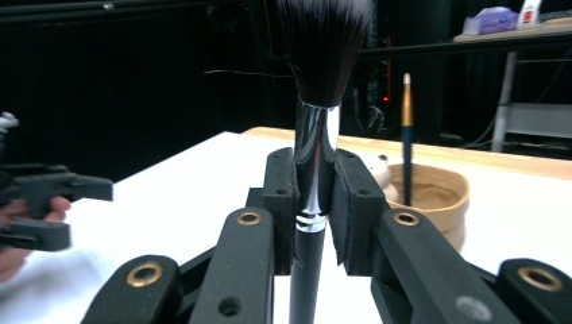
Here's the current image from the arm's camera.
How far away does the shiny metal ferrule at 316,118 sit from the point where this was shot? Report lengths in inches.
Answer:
3.4
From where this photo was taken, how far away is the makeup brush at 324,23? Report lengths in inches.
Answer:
2.7
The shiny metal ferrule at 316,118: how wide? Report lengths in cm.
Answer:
1.2
